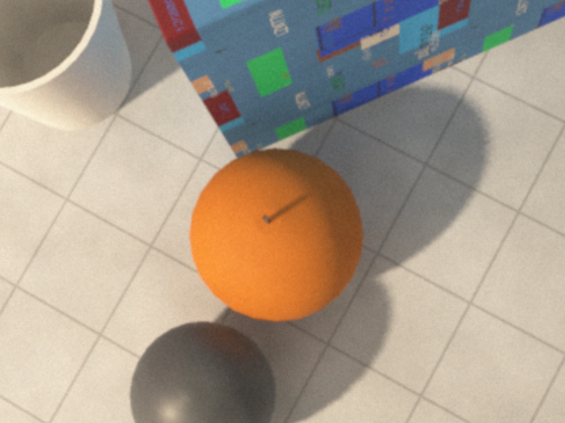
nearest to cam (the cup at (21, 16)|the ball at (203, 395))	the ball
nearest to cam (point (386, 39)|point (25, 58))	point (386, 39)
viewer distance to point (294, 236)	0.52 meters
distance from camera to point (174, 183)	0.60 meters
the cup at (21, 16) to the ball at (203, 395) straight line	0.22 meters
